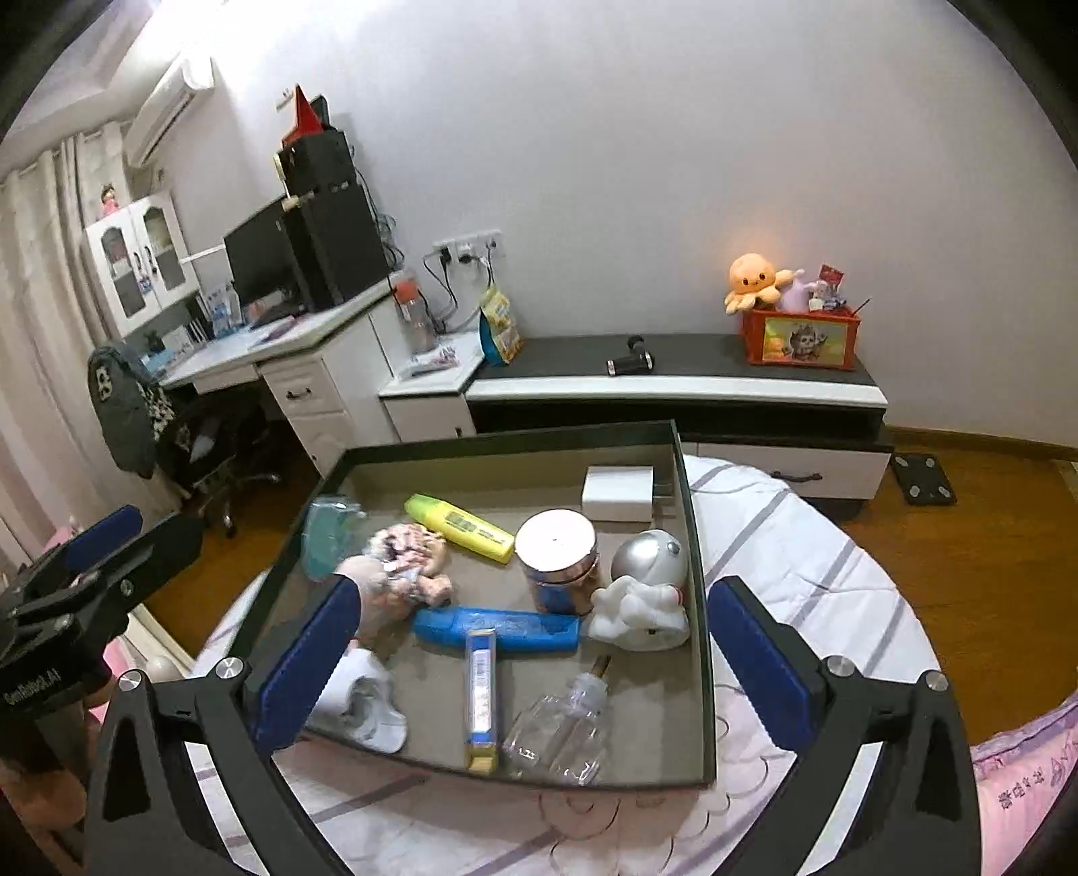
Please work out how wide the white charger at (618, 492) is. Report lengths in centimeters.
Looks like 4.9 cm.
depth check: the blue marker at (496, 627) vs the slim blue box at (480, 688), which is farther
The farther one is the blue marker.
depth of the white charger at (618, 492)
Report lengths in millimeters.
280 mm from the camera.
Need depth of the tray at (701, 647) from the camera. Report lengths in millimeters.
The tray at (701, 647) sits about 164 mm away.
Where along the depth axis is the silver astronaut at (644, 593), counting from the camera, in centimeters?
About 18.6 cm from the camera.
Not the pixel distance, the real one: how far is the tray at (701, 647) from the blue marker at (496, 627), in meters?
It comes to 0.116 m.
